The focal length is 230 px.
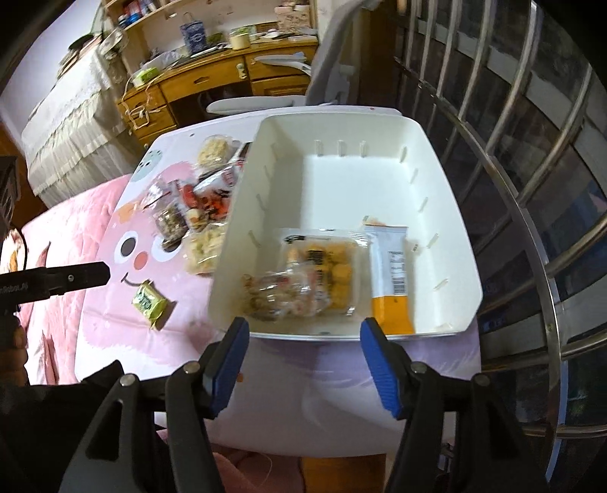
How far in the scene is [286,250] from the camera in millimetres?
261

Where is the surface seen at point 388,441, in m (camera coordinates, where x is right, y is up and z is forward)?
(0.095, -0.205, 0.192)

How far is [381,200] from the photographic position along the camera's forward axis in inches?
12.92

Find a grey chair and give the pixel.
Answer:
(327, 79)

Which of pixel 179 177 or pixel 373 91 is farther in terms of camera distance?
pixel 373 91

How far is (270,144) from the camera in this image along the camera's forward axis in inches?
13.50

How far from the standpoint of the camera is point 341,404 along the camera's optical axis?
220mm

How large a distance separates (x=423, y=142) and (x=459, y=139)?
0.699 ft

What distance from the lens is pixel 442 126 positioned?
42.5 centimetres

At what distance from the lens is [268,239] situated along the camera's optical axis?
0.31 metres

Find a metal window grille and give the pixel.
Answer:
(531, 159)

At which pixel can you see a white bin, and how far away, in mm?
(436, 182), 252 mm

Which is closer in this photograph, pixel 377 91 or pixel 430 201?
pixel 430 201

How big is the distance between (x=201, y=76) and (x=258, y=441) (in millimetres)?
1382

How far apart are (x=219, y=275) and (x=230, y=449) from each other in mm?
216

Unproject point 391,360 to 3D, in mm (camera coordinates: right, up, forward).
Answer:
(33, -38, 79)

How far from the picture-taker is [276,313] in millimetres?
208

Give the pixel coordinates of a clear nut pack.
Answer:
(273,296)

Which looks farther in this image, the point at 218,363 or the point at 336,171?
the point at 336,171

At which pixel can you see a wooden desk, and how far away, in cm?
[213, 79], 84.4 cm

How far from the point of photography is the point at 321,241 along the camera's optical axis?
0.26 metres

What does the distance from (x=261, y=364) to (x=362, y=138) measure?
1.197 feet

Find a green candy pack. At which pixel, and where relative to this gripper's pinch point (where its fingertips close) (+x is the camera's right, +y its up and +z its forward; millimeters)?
[149, 302], offset (-221, -22, 143)
